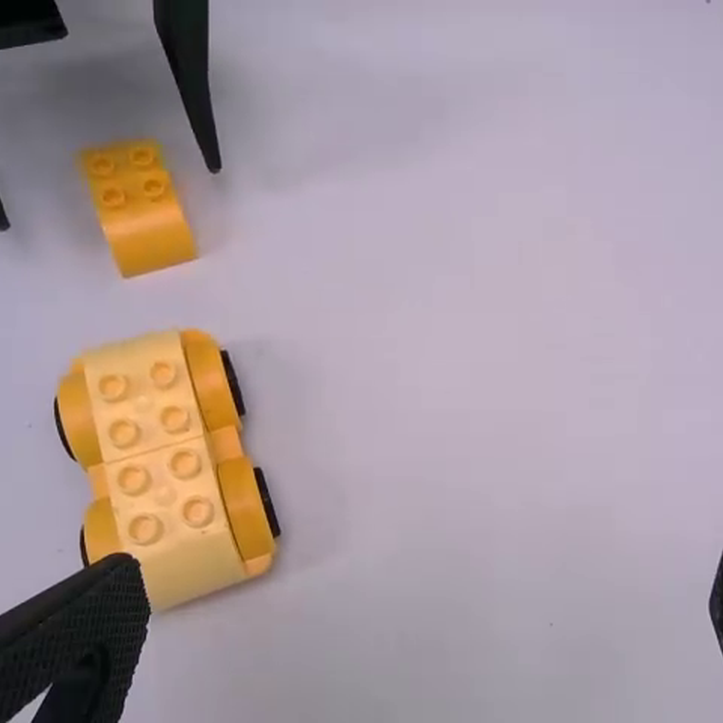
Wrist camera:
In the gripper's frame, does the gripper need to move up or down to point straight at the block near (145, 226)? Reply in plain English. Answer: In gripper coordinates, the vertical direction toward the block near (145, 226) is up.
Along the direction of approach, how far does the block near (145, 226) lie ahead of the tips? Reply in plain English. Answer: Projected onto the approach axis, the distance from the fingertips to the block near (145, 226) comes to 167 millimetres.
